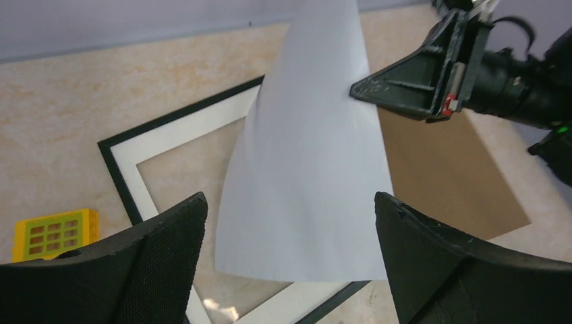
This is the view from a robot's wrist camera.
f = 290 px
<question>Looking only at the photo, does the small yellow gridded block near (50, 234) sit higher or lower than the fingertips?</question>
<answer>Lower.</answer>
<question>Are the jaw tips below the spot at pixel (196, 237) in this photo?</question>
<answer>No.</answer>
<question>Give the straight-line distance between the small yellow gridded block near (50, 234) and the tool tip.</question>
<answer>448 millimeters.</answer>
